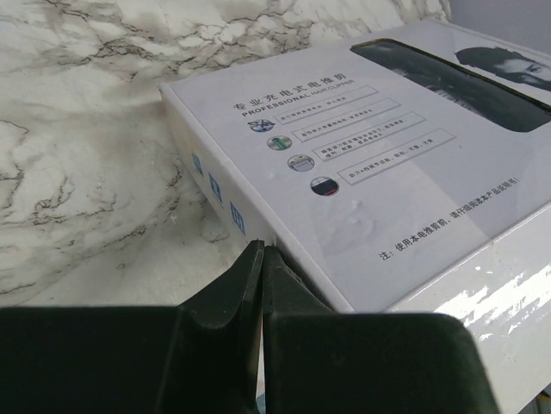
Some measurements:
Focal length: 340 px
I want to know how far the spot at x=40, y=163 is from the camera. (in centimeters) ~21.3 cm.
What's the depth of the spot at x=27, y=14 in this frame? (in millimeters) ~215 mm.
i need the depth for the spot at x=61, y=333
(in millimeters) ~32 mm.
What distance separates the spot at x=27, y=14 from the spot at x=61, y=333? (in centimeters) ~26.9 cm.
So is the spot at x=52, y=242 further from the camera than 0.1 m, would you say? Yes.
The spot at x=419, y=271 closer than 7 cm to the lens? No.
